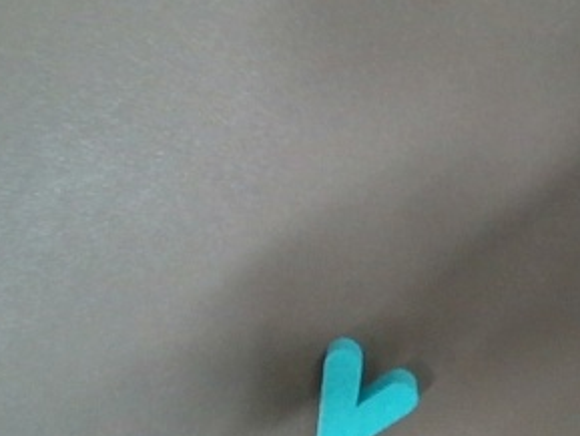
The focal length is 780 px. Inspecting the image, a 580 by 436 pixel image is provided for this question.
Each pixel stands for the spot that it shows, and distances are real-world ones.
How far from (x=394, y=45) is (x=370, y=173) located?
29 millimetres

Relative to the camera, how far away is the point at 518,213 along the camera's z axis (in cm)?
17.3

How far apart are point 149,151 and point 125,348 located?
49mm

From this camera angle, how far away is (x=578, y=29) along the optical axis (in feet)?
0.532

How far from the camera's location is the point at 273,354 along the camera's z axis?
0.623 ft

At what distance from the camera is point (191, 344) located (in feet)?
0.632

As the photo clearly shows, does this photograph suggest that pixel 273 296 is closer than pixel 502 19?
No

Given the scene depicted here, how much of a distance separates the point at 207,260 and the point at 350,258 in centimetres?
3.4

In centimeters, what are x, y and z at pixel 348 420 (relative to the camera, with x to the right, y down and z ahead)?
(1.4, 4.8, 18.4)

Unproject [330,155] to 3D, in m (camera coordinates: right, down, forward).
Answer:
(0.009, -0.014, 0.177)

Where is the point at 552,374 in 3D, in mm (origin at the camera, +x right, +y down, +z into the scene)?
(63, 38, 180)

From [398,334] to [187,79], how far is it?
76 millimetres

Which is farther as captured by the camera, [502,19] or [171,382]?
[171,382]

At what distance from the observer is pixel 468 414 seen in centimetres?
18.5

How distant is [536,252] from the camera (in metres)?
0.174

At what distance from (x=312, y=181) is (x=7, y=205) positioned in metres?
0.072

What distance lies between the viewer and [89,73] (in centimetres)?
18.2

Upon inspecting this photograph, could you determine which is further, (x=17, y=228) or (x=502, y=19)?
(x=17, y=228)

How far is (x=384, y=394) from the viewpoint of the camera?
18.1 centimetres

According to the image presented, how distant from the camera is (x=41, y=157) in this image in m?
0.188
